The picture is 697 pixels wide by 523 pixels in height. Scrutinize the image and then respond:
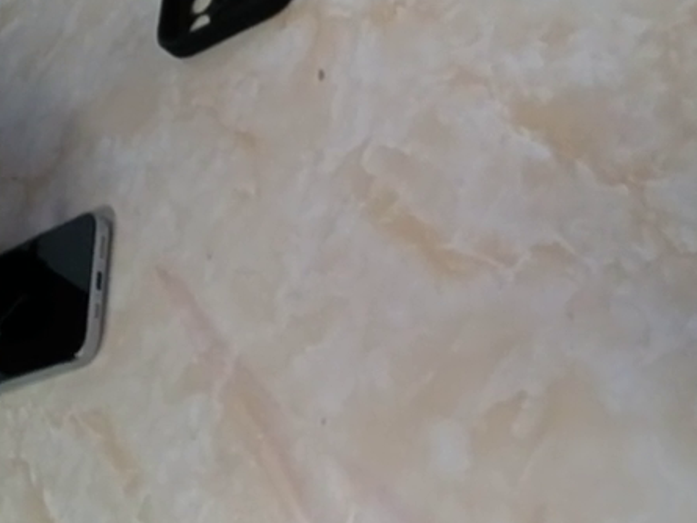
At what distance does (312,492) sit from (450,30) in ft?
0.531

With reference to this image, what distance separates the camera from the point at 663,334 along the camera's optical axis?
19.4 centimetres

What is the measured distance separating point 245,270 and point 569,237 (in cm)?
12.4

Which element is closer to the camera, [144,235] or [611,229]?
[611,229]

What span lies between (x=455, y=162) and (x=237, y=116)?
11.2cm

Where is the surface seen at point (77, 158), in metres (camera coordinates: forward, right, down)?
(0.392, -0.137, -0.052)

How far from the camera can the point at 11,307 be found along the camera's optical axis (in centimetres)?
36.6

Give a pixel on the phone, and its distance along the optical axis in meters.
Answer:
(19, 310), 0.360 meters

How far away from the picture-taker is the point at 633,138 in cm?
21.7

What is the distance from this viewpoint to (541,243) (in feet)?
0.733

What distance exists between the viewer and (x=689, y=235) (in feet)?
0.649

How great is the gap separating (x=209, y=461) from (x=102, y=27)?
0.879 feet

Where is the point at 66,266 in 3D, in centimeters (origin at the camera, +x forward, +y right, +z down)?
(34.9, -12.6, 0.2)

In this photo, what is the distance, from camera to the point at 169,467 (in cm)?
28.1

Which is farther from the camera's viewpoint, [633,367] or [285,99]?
[285,99]

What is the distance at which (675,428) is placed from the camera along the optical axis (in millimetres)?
184

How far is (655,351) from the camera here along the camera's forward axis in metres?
0.194

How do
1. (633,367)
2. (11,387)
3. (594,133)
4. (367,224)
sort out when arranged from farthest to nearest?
(11,387) > (367,224) > (594,133) > (633,367)
